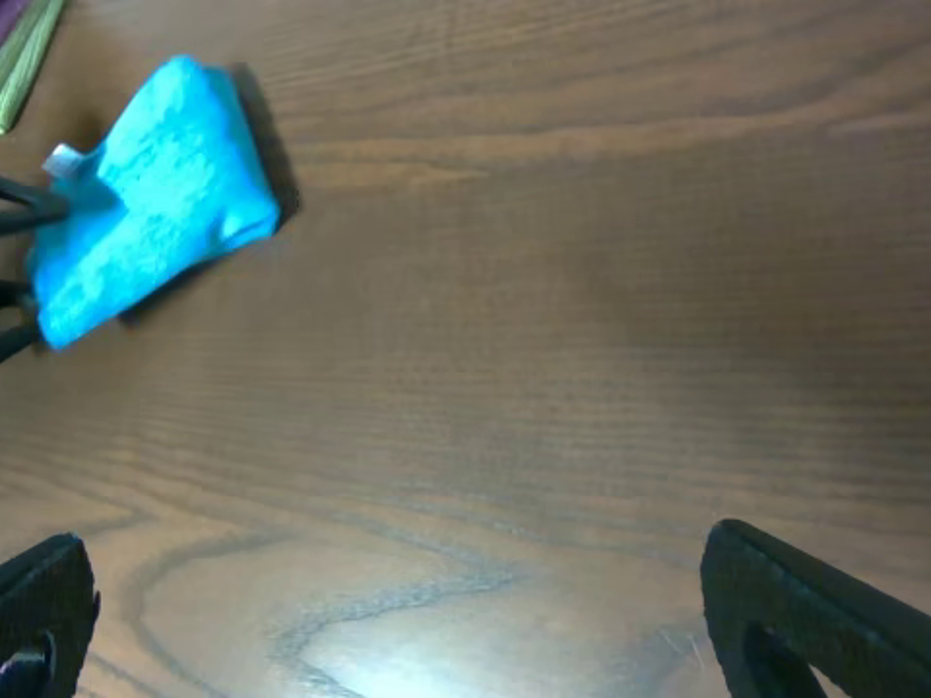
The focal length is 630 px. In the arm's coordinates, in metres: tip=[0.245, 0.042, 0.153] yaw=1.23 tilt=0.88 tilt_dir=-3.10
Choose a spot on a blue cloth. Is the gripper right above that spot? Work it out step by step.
Blue cloth: at (165, 190)
Spot straight below the gripper: (563, 583)
Gap right in the picture ≈ -0.189 m
Gap up in the picture ≈ 0.201 m
Picture right, in the arm's axes = (cos(yaw), sin(yaw)) = (cos(1.23), sin(1.23)) = (0.334, 0.942)
Picture up, in the arm's axes = (-sin(yaw), cos(yaw)) = (-0.942, 0.334)
Move = gap right * picture right + gap up * picture up = -0.189 * (0.334, 0.942) + 0.201 * (-0.942, 0.334) = (-0.252, -0.111) m
New position = tip + move = (0.245, 0.042) + (-0.252, -0.111) = (-0.007, -0.069) m
Distance to move = sqrt((-0.252)^2 + (-0.111)^2) = 0.275 m
Lined up (within 0.02 m)? 0.275 >= 0.02, so no
